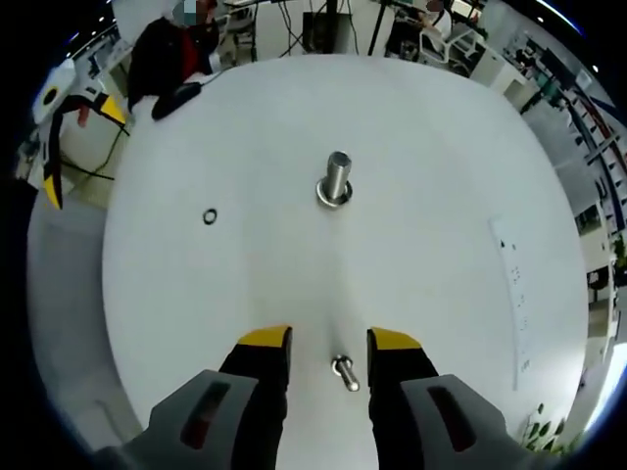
direct distance the small upright bolt near x=345, y=370–the spot at pixel x=411, y=112 (cm):
37
the small upright bolt near x=345, y=370 depth estimate (cm):
15
closest to lens, the spot at pixel x=463, y=106 or the spot at pixel x=284, y=309:
spot at pixel x=284, y=309
viewer distance to the spot at pixel x=187, y=122 (cm):
25
depth to the spot at pixel x=396, y=121 (cm):
27
depth margin the spot at pixel x=411, y=112 over the spot at pixel x=264, y=307 (cm):
10
the spot at pixel x=333, y=390 distance to camera (cm):
16
